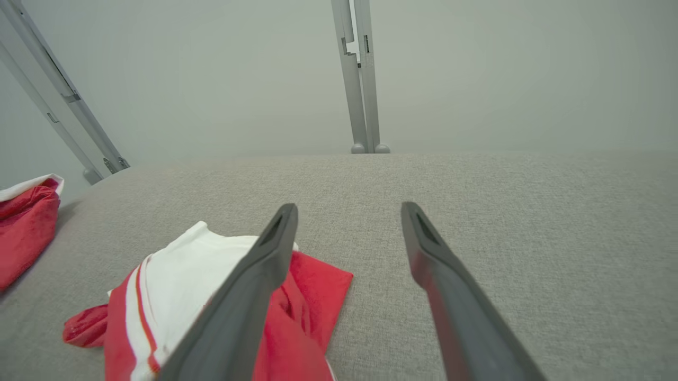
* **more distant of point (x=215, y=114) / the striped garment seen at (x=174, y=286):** Point (x=215, y=114)
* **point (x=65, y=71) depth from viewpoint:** 86.0 centimetres
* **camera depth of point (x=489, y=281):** 20.2 centimetres
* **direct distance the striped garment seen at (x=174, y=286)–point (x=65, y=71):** 117.6 centimetres
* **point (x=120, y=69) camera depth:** 79.8 centimetres
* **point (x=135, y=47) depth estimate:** 73.8 centimetres
